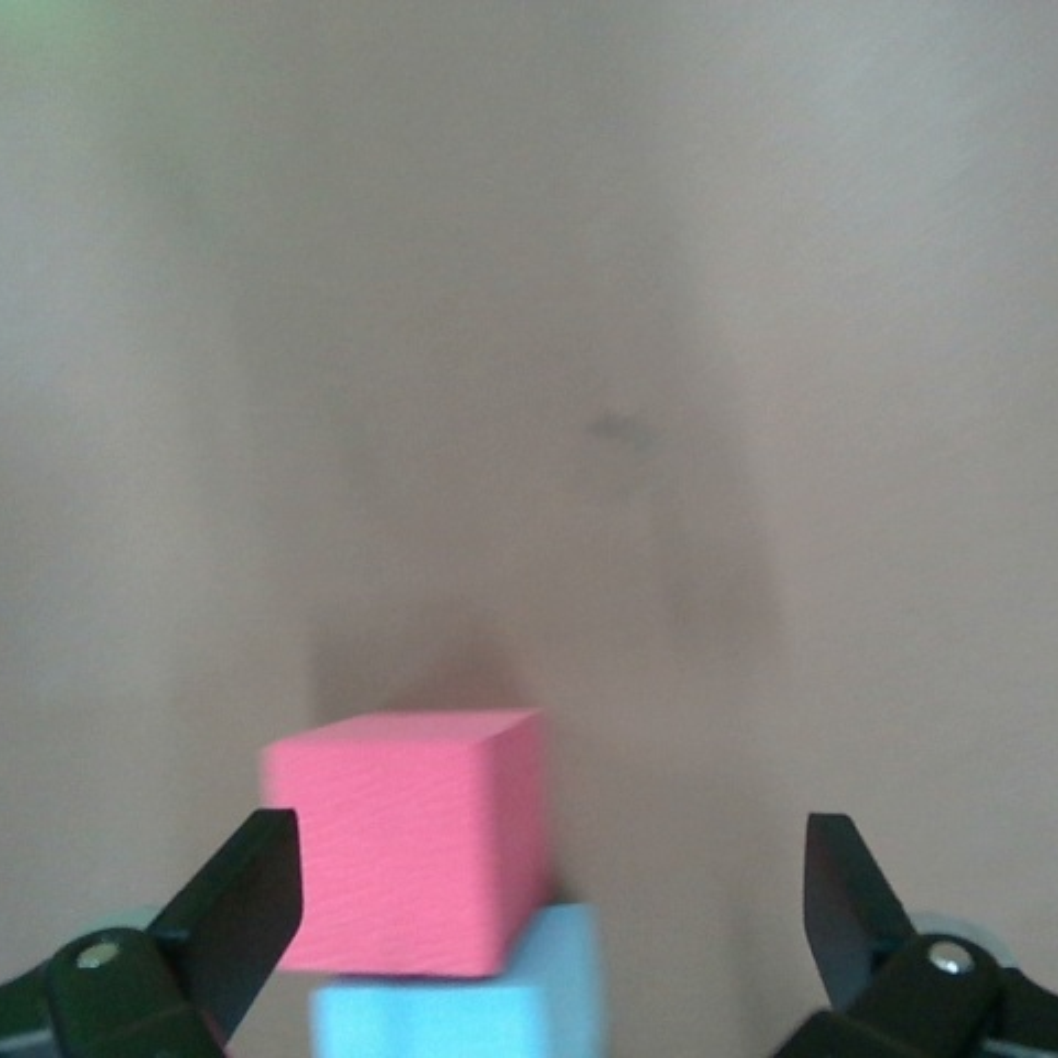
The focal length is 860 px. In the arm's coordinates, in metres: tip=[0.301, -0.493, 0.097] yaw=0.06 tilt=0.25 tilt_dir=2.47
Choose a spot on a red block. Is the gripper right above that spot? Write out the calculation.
Red block: at (419, 805)
Going straight down, the gripper lands at: (636, 762)
Error right in the image ≈ -0.047 m
Error up in the image ≈ -0.001 m
Image right, in the arm's axes = (cos(yaw), sin(yaw)) = (cos(0.06), sin(0.06)) = (0.998, 0.060)
Image up, in the arm's axes = (-sin(yaw), cos(yaw)) = (-0.060, 0.998)
Move = error right × image right + error up × image up = -0.047 × (0.998, 0.060) + (-0.001) × (-0.060, 0.998) = (-0.047, -0.004) m
New position = tip + move = (0.301, -0.493) + (-0.047, -0.004) = (0.254, -0.497) m
Distance to move = √((-0.047)² + (-0.004)²) = 0.047 m
Lined up (within 0.02 m)? 0.047 ≥ 0.02, so no
